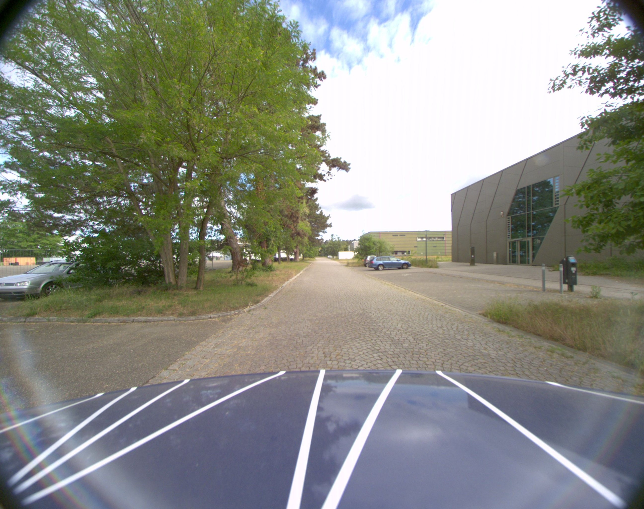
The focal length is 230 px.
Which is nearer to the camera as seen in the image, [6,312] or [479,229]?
[6,312]

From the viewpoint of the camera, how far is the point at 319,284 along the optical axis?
13.2 meters

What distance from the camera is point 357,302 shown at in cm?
802

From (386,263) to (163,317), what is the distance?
2087 centimetres

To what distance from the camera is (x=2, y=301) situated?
8008 mm

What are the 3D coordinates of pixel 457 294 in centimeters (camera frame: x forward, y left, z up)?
(966, -573, -161)

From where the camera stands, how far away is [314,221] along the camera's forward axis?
124 feet

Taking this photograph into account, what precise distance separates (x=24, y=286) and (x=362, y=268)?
26.2 meters

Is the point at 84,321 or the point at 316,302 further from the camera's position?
the point at 316,302

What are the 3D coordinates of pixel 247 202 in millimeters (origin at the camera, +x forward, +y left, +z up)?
(6367, 2132, 1529)

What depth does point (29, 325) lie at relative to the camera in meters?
5.62

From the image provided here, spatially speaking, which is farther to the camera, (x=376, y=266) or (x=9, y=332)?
(x=376, y=266)

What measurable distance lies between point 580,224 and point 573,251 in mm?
18609

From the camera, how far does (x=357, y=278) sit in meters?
16.8

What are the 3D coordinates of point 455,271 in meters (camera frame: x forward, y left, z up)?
(19.73, -11.52, -1.23)

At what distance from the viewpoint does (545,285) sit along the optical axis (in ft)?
36.0

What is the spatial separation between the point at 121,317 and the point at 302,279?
447 inches

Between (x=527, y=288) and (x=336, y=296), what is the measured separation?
28.4ft

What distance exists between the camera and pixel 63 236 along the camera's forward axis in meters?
12.6

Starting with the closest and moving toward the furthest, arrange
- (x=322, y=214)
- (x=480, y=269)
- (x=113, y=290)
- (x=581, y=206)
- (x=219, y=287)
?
(x=581, y=206), (x=113, y=290), (x=219, y=287), (x=480, y=269), (x=322, y=214)

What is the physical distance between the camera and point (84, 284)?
8.05 meters

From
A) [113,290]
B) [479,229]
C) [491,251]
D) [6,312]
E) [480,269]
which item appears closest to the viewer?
[6,312]

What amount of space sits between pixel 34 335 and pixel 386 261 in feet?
75.0
